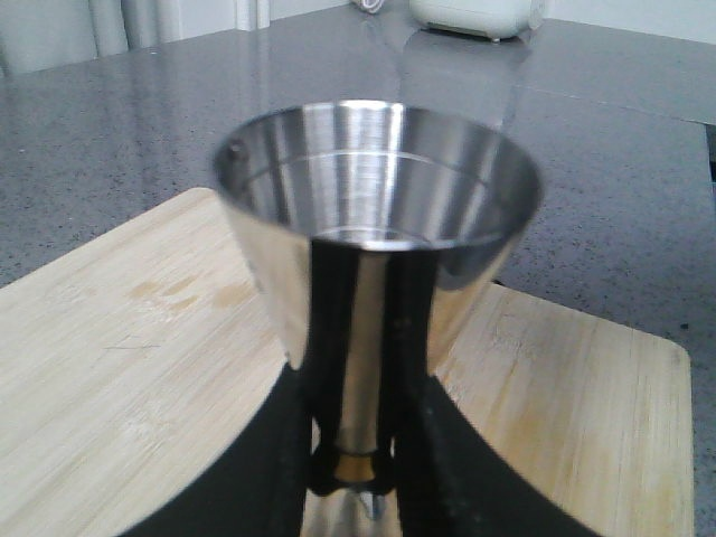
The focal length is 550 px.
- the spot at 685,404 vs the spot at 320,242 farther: The spot at 685,404.
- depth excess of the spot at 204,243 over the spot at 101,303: 4.7cm.
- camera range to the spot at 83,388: 20.2cm.
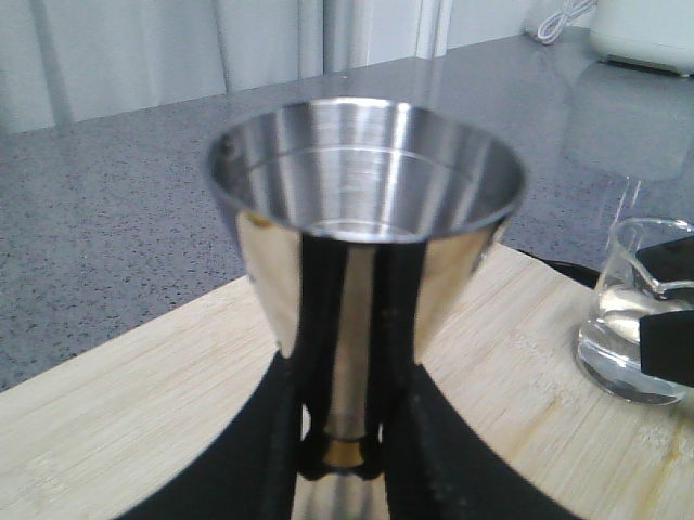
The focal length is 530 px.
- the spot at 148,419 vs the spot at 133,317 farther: The spot at 133,317.
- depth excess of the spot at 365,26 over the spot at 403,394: 65.3cm.
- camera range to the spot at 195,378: 21.2cm.
